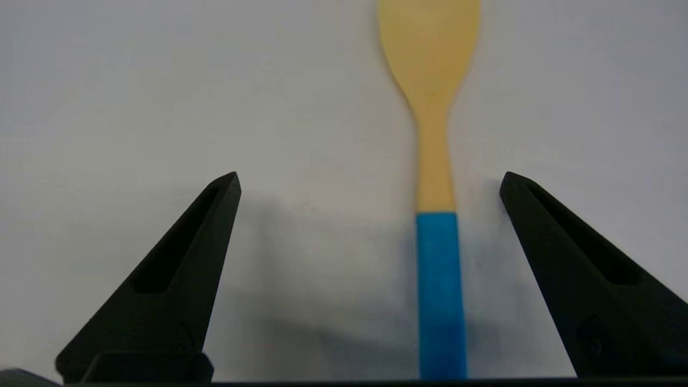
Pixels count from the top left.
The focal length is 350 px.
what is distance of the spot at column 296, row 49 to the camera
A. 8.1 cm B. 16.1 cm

B. 16.1 cm

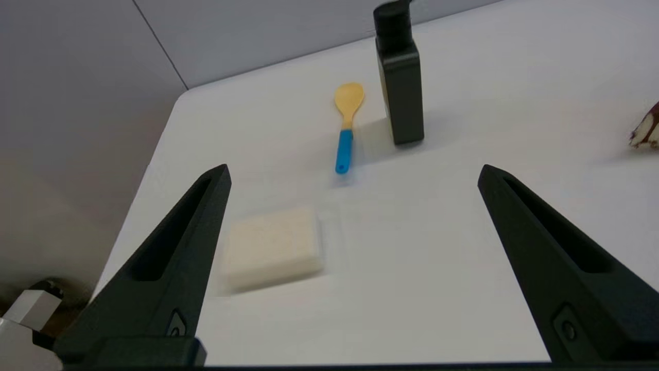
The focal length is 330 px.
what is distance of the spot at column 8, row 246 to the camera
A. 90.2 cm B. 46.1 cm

A. 90.2 cm

